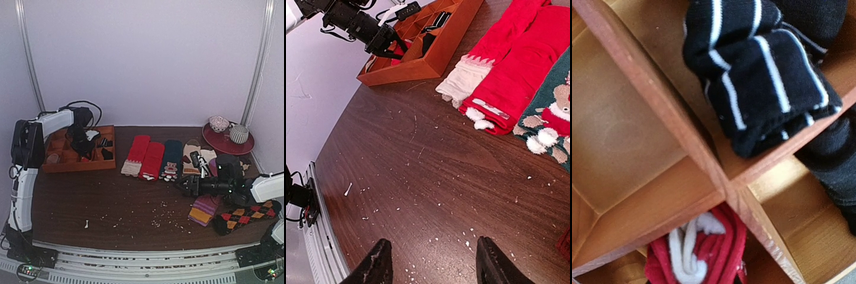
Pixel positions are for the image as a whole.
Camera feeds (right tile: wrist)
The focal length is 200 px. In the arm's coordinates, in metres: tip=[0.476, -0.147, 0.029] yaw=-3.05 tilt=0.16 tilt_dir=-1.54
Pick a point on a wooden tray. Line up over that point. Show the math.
Wooden tray: pixel (648, 88)
Spot straight below the gripper: (694, 227)
Offset right in the image ≈ -0.010 m
Offset up in the image ≈ 0.077 m
Image right, in the arm's axes = (cos(yaw), sin(yaw)) = (cos(-3.05), sin(-3.05)) = (-0.996, -0.091)
Image up, in the arm's axes = (-sin(yaw), cos(yaw)) = (0.091, -0.996)
Move = offset right × image right + offset up × image up = -0.010 × (-0.996, -0.091) + 0.077 × (0.091, -0.996) = (0.017, -0.076) m
New position = tip + move = (0.476, -0.147) + (0.017, -0.076) = (0.493, -0.223) m
Distance to move = √(0.017² + (-0.076)²) = 0.078 m
Already lined up (within 0.02 m)? 0.078 ≥ 0.02, so no
